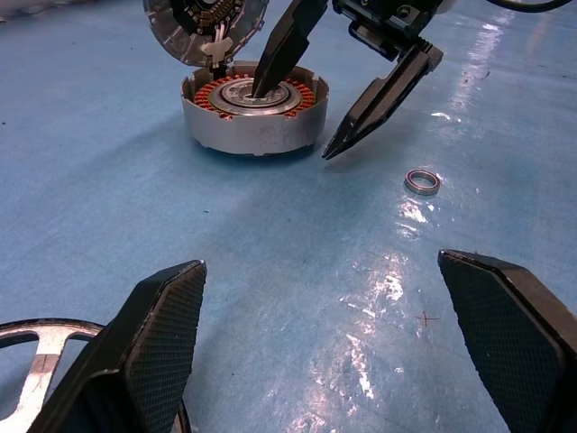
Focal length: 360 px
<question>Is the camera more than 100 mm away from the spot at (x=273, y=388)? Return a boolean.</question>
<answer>True</answer>
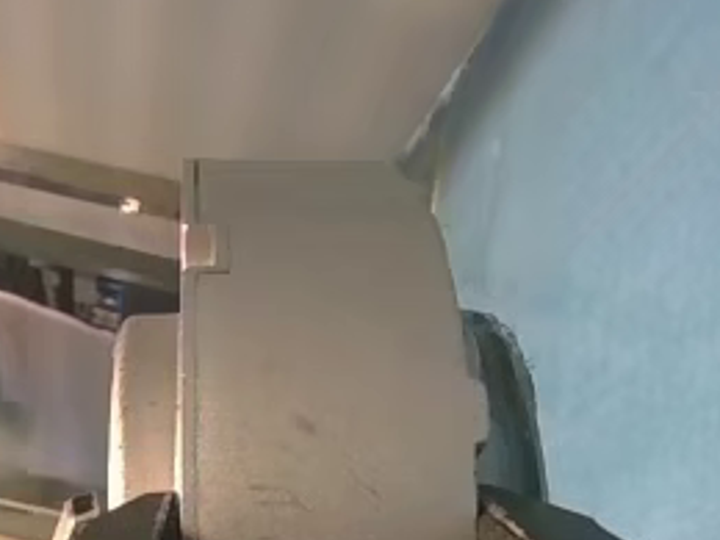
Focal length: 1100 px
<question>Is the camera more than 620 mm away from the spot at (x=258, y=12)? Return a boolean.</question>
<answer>True</answer>
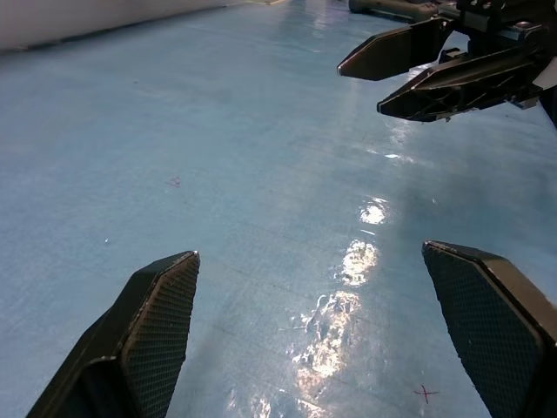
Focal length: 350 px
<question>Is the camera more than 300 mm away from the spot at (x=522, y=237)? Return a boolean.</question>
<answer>False</answer>
